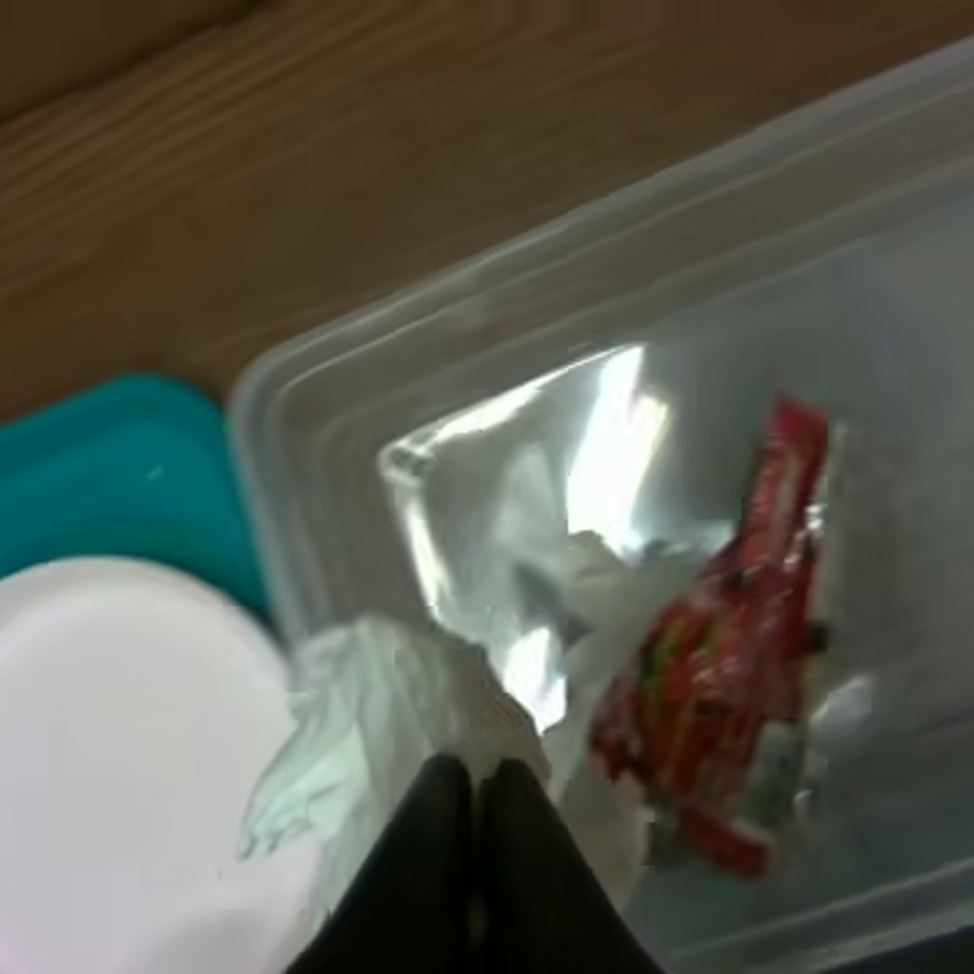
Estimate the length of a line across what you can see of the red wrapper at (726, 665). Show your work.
True size ≈ 13.0 cm
Opposite edges: (674, 822), (811, 411)
Size in pixels = √((811 - 674)² + (822 - 411)²) = 433 px
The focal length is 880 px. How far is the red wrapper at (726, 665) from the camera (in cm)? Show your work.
Depth = focal length · true size / size in pixels = 880 · 13.0 / 433 = 26.4 cm
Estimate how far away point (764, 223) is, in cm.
28.9
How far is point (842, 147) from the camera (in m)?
0.23
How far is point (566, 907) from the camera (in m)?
0.06
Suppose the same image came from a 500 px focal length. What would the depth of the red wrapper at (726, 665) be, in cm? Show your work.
Depth = focal length · true size / size in pixels = 500 · 13.0 / 433 = 15.0 cm
